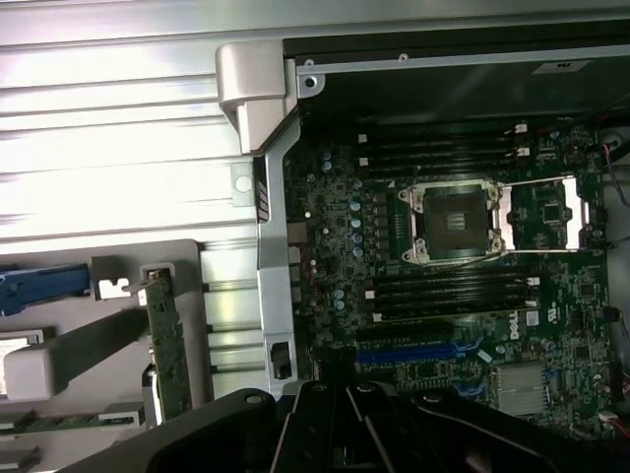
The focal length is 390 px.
<question>How far is the case wall seen at [275, 296] from me, looking through this camera?</question>
<answer>around 0.203 m</answer>
<question>Tell me how far it is between the gpu seen at [168, 340] and the tray seen at [60, 355].</question>
<answer>around 0.088 m</answer>
<question>Quick one: depth of the gpu seen at [168, 340]?</question>
<answer>around 0.315 m</answer>
<question>What's the range from the camera to the surface at [103, 51]?</question>
<answer>around 0.366 m</answer>
<question>Of the motherboard seen at [336, 227] and the tray seen at [60, 355], which one is farther from the camera?</question>
<answer>the motherboard</answer>
<question>Could you check if the surface at [465, 277] is closer to the camera than 0.23 m? Answer yes or no.</question>
<answer>no</answer>
<question>The surface at [205, 211] closer than 0.7 m to the lens? Answer yes or no.</question>
<answer>yes</answer>
